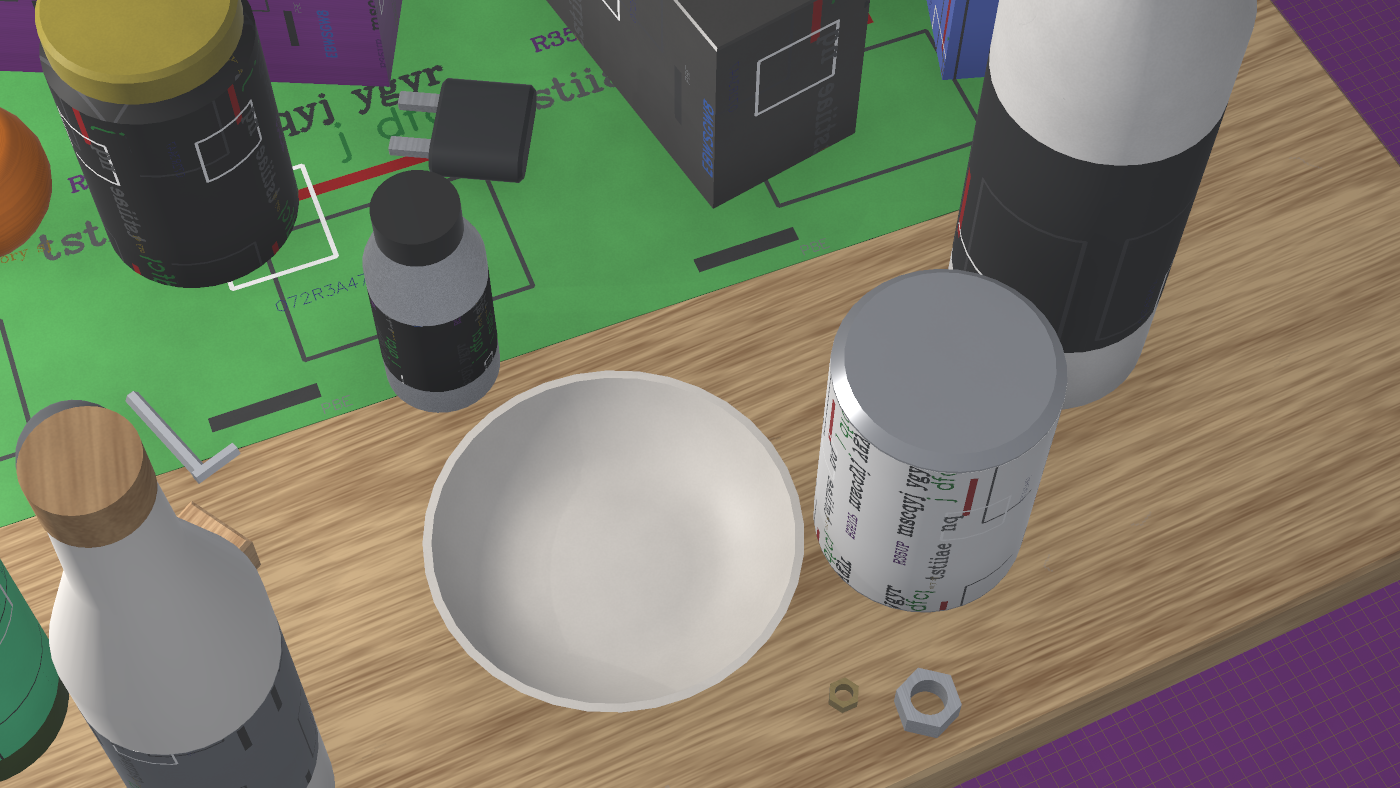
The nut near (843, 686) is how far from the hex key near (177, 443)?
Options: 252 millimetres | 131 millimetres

252 millimetres

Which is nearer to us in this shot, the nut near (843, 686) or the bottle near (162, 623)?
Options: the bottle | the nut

the bottle

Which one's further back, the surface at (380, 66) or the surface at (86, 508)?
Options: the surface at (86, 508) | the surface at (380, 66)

the surface at (380, 66)

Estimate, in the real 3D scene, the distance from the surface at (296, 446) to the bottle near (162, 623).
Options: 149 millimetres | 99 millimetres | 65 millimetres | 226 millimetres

226 millimetres

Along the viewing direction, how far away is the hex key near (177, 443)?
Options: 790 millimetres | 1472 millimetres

790 millimetres

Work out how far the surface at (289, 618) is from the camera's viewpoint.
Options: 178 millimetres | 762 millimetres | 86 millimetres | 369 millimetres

762 millimetres

